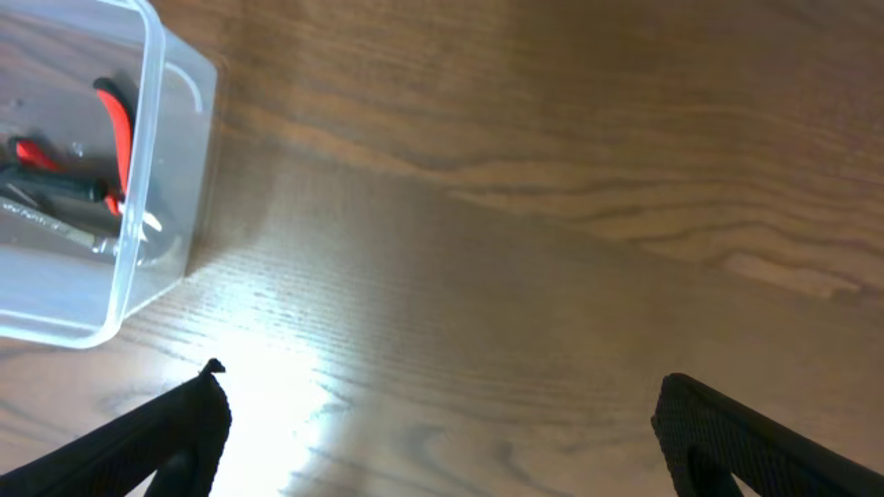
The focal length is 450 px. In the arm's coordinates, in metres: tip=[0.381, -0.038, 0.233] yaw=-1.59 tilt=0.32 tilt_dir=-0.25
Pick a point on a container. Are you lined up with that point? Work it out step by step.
Container: pixel (75, 40)
Going straight down, the gripper lands at: (414, 255)
Gap right in the image ≈ -0.230 m
Gap up in the image ≈ 0.148 m
Image right, in the arm's axes = (cos(yaw), sin(yaw)) = (cos(-1.59), sin(-1.59)) = (-0.019, -1.000)
Image up, in the arm's axes = (-sin(yaw), cos(yaw)) = (1.000, -0.019)
Move = gap right * image right + gap up * image up = -0.230 * (-0.019, -1.000) + 0.148 * (1.000, -0.019) = (0.152, 0.227) m
Goal = tip + move = (0.381, -0.038) + (0.152, 0.227) = (0.533, 0.189) m
Distance to move = sqrt(0.152^2 + 0.227^2) = 0.273 m
Lined up (within 0.02 m)? 0.273 >= 0.02, so no
